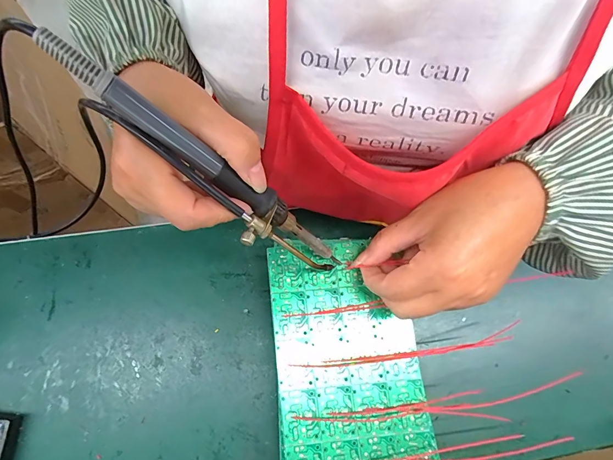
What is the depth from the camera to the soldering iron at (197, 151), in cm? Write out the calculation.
Edge pixels: (63, 40), (310, 266)
Actual span across the view ≈ 19.3 cm
Span in pixels = sqrt((310 - 63)^2 + (266 - 40)^2) = 335 px
Focal length ≈ 350 px
Distance = focal length * actual span / span in pixels = 350 * 19.3 / 335 = 20.2 cm
